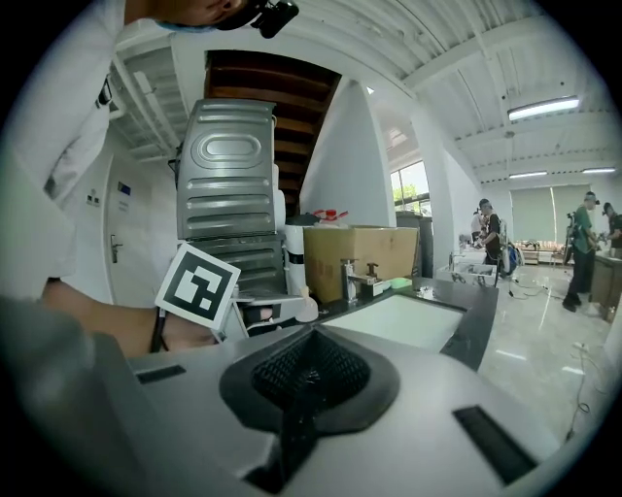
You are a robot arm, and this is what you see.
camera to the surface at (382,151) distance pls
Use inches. 39.2 inches
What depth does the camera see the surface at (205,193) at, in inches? 22.2 inches
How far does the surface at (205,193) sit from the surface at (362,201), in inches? 45.7 inches
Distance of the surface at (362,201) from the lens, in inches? 48.3 inches
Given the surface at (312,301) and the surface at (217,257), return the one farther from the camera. the surface at (217,257)
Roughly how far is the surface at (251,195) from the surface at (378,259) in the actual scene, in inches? 27.1 inches
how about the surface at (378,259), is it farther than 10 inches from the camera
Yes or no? yes
